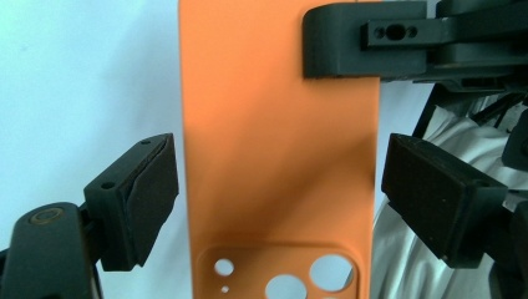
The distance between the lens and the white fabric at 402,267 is 256 mm.
